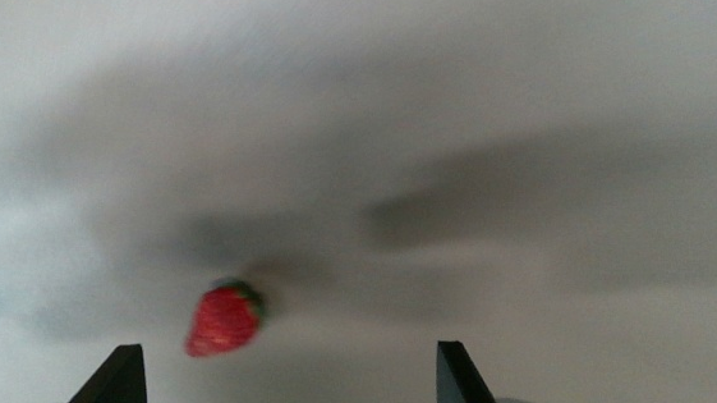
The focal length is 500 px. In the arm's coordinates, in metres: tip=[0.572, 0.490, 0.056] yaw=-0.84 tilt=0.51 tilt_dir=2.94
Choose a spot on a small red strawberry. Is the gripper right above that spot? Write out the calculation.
Small red strawberry: at (228, 317)
Where the gripper would land: (348, 264)
Gap right in the image ≈ -0.055 m
Gap up in the image ≈ -0.035 m
Image right, in the arm's axes = (cos(yaw), sin(yaw)) = (cos(-0.84), sin(-0.84)) = (0.667, -0.745)
Image up, in the arm's axes = (-sin(yaw), cos(yaw)) = (0.745, 0.667)
Move = gap right · image right + gap up · image up = -0.055 · (0.667, -0.745) + (-0.035) · (0.745, 0.667) = (-0.063, 0.018) m
Goal = tip + move = (0.572, 0.490) + (-0.063, 0.018) = (0.509, 0.508) m
Distance to move = √((-0.063)² + 0.018²) = 0.066 m
Lined up (within 0.02 m)? 0.066 ≥ 0.02, so no
